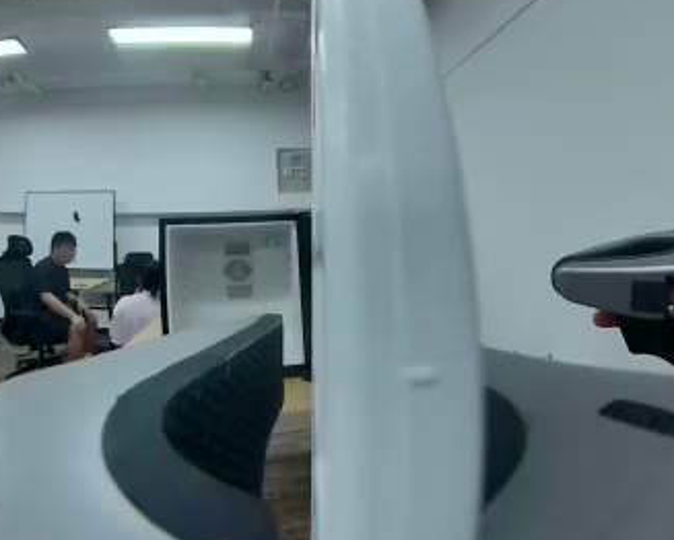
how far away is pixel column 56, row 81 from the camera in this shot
Roughly 2.45 m from the viewpoint.
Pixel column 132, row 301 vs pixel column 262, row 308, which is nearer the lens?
Looks like pixel column 262, row 308.
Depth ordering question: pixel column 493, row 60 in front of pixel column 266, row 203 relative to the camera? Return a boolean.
True
